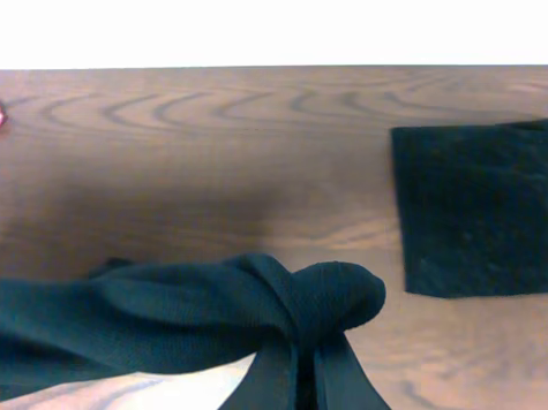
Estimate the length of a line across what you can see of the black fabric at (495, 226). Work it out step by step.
Physical span ≈ 24.8 cm
Edges: (488, 126), (501, 295)
Apparent span = √((501 − 488)² + (295 − 126)²) = 169 px
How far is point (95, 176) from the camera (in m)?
0.613
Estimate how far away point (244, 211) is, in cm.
58.7
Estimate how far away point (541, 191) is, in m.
0.519
